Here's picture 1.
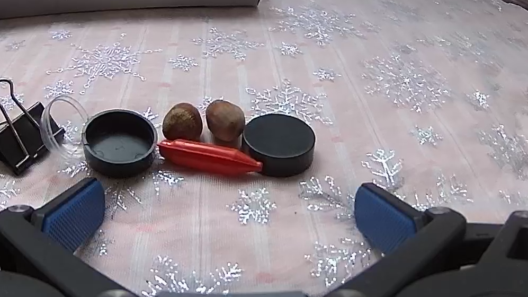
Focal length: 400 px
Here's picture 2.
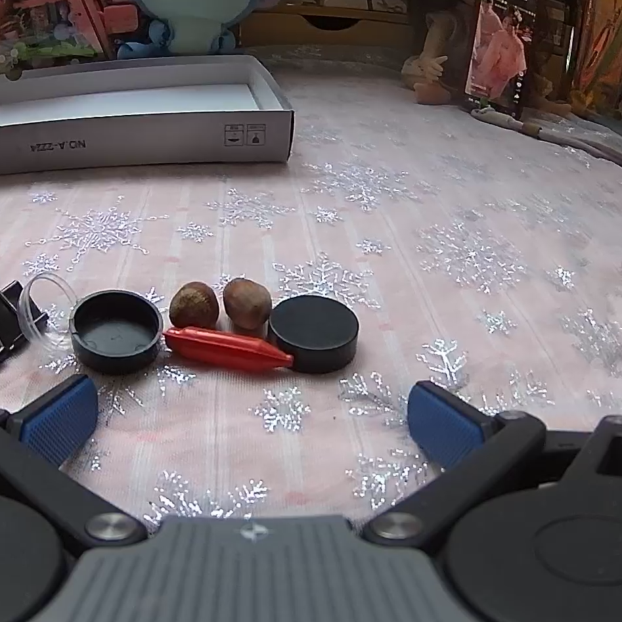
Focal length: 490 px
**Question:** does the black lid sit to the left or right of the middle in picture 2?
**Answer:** Left.

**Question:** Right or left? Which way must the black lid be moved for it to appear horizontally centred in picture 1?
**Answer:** Right.

